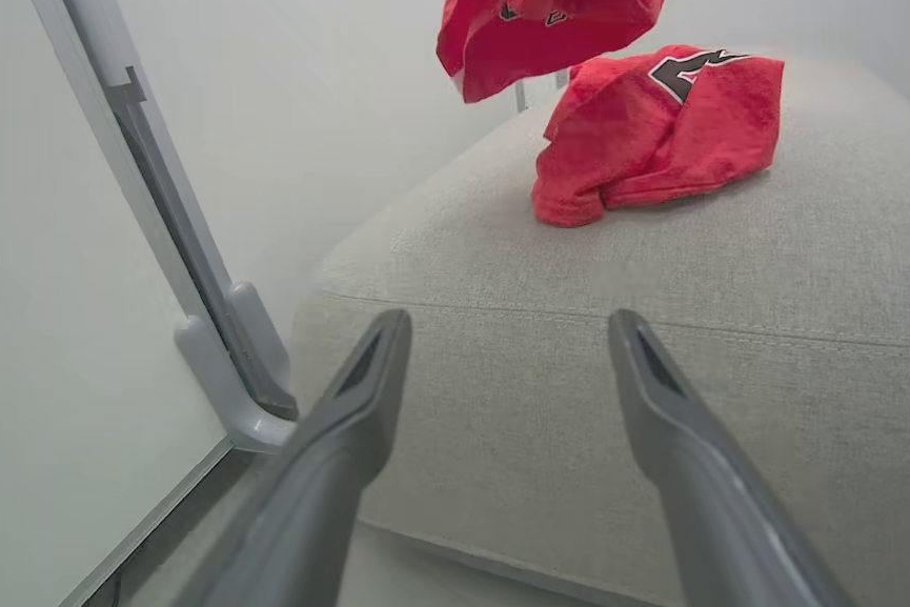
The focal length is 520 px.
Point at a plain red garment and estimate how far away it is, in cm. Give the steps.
Pixel: (663, 126)
Edges: (544, 149), (778, 109)
Size in pixels = √((778 - 544)² + (149 - 109)²) = 237 px
Real size ≈ 17.0 cm
Distance = focal length · real size / size in pixels = 520 · 17.0 / 237 = 37.3 cm
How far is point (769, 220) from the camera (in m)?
0.321
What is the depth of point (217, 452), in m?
0.634
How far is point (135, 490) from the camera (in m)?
0.534
